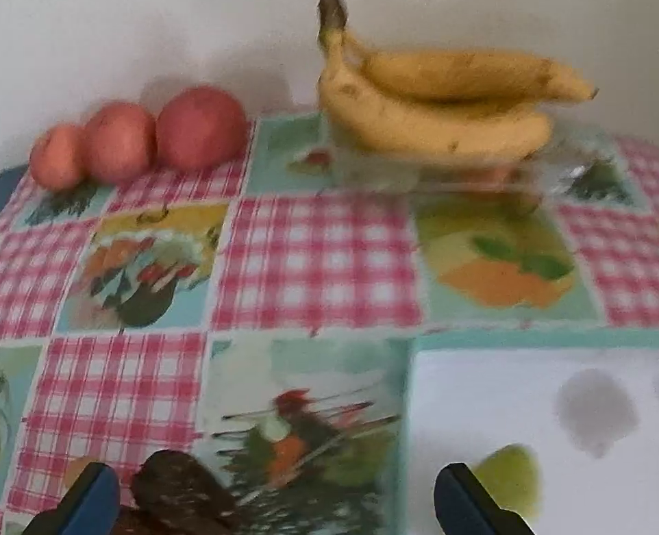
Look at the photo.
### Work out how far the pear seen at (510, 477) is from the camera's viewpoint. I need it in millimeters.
about 145 millimeters

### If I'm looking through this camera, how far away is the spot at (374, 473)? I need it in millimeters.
about 185 millimeters

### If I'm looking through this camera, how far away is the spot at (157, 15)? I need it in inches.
about 12.9 inches

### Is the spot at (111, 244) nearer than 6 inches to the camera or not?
nope

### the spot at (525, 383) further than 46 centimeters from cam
nope

